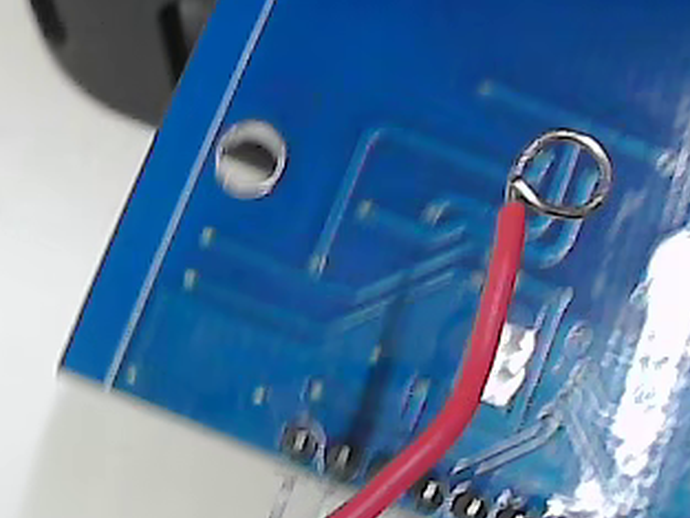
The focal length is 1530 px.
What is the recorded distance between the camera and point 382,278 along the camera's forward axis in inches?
6.90

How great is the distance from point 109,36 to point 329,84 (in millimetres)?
59

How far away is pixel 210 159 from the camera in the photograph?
177 millimetres

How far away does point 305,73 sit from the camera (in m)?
0.18

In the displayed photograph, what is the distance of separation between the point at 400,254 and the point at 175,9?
0.06 meters

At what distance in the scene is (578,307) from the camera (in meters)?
0.18

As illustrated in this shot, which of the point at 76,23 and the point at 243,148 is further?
the point at 76,23

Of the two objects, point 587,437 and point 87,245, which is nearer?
point 587,437

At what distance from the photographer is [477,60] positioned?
0.598 ft

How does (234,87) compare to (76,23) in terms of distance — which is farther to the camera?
(76,23)

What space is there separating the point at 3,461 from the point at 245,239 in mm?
96

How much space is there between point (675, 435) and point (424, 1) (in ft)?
0.20

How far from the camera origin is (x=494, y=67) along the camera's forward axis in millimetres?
182

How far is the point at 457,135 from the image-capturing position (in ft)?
0.59

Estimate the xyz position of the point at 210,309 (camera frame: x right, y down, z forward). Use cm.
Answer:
(-1.5, 0.6, 17.3)

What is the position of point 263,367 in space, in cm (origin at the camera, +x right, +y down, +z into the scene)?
(-0.9, 1.2, 17.2)

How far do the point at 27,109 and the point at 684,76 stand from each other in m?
0.13

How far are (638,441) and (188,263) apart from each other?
0.06 meters

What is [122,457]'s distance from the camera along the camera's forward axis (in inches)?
9.92

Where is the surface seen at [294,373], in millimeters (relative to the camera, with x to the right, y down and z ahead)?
(-6, 13, 172)

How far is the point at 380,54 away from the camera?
0.596 ft
